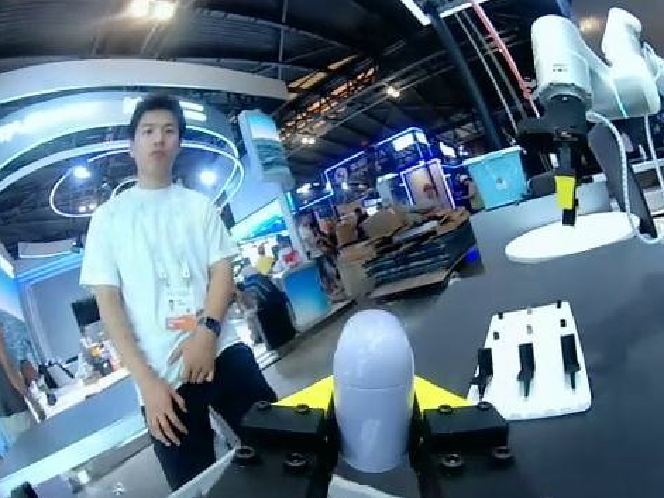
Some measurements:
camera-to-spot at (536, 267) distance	0.68 meters
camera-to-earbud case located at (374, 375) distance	0.08 meters
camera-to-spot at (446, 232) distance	2.99 meters
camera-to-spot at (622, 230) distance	0.66 meters
